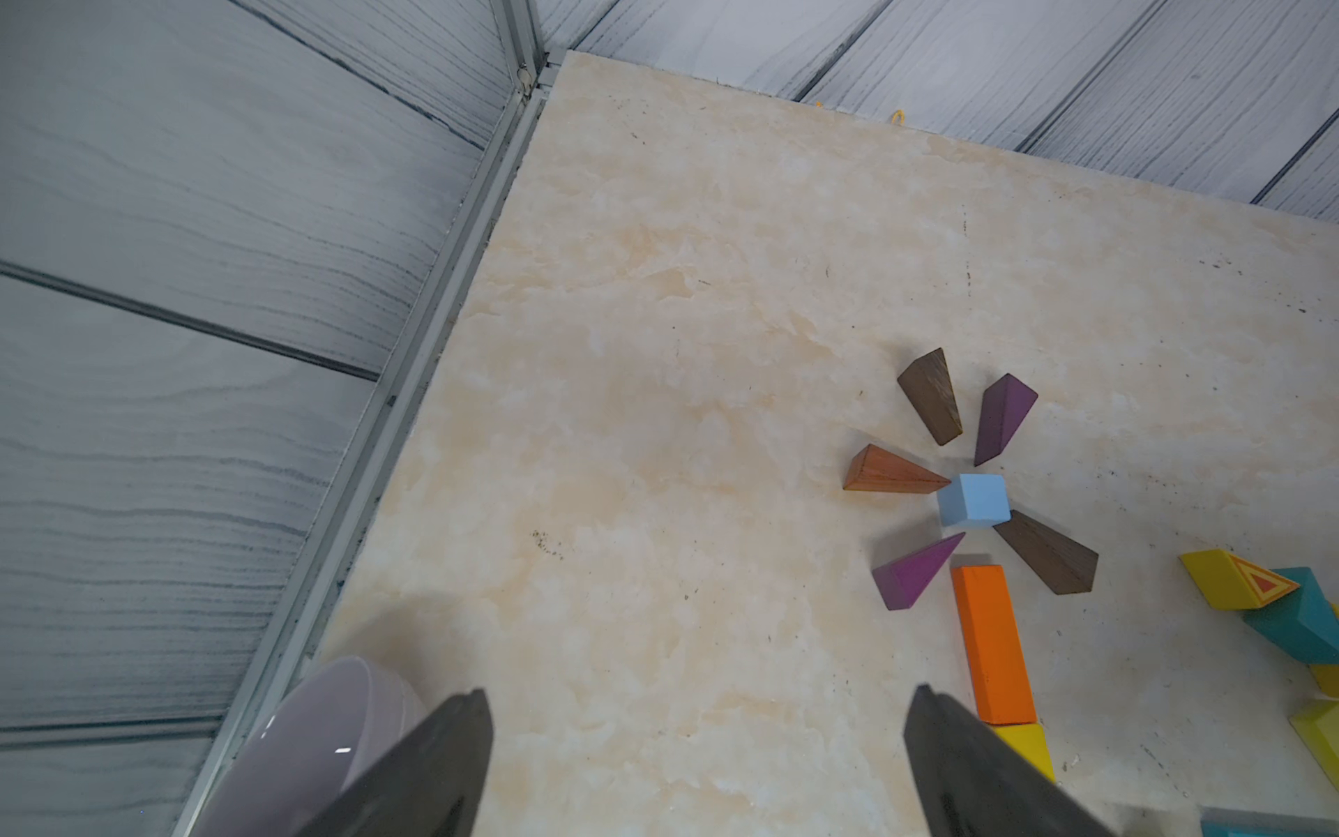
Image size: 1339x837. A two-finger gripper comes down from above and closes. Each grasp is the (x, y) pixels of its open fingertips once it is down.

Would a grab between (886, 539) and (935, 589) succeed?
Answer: Yes

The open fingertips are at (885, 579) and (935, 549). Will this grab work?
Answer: No

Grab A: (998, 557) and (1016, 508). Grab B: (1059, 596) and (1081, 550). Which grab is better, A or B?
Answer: A

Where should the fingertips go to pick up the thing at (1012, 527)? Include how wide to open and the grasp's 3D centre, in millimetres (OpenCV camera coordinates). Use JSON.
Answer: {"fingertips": [[947, 562], [981, 455]], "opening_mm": 82, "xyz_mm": [195, 41, 328]}

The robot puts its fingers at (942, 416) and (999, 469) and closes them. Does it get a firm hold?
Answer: No

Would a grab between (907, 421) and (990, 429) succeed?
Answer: No

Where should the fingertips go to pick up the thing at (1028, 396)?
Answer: [[969, 419], [1024, 437]]

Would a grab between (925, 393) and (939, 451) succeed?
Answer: No

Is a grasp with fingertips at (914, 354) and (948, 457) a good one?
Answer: Yes

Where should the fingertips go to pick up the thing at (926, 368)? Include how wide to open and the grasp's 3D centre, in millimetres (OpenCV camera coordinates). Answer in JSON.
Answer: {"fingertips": [[885, 405], [963, 405]], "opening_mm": 61, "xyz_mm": [179, -27, 351]}

